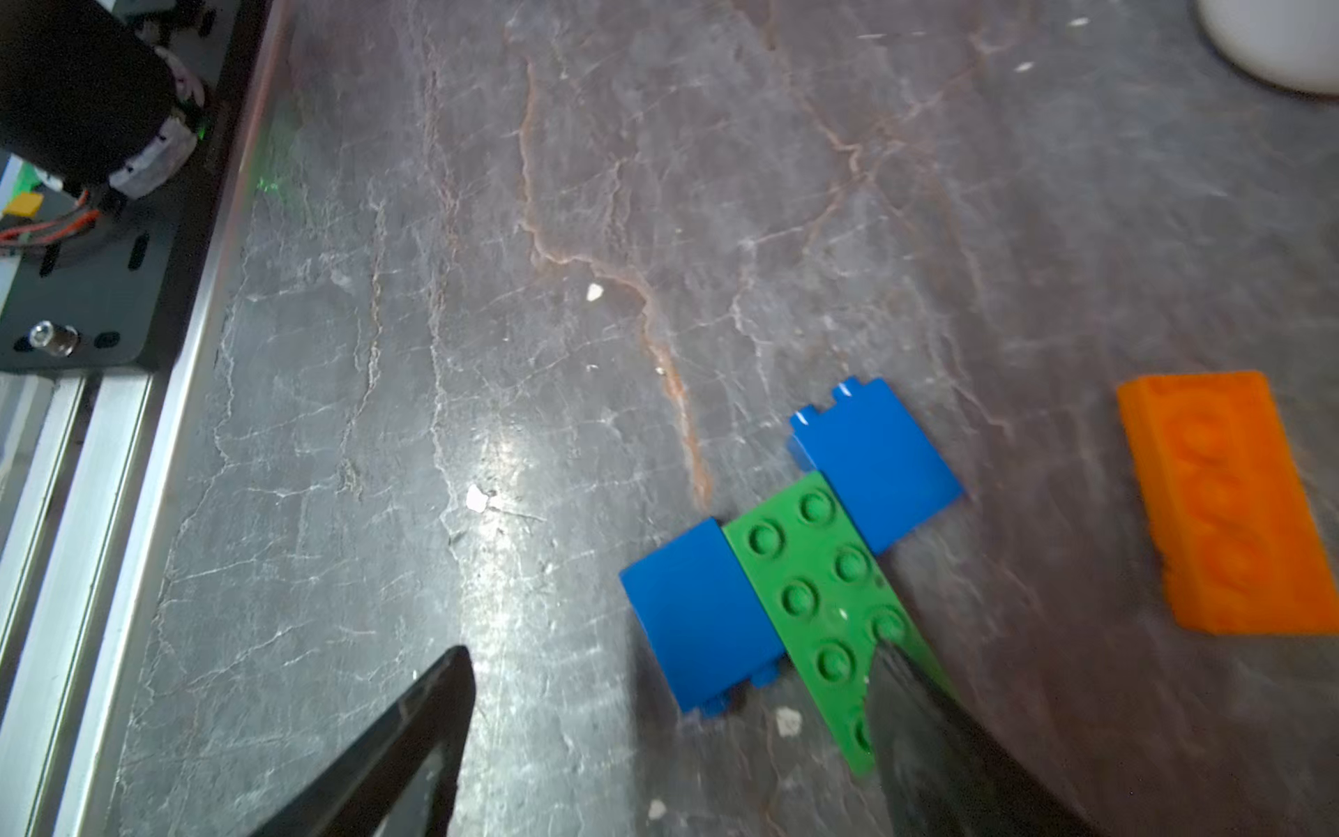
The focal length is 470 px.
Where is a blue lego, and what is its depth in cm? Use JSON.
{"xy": [704, 620], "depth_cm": 12.8}
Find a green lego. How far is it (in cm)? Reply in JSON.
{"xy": [816, 577], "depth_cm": 12.5}
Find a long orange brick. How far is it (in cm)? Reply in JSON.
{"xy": [1206, 503], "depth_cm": 12.8}
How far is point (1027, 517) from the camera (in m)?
0.141
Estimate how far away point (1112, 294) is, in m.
0.155
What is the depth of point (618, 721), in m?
0.139
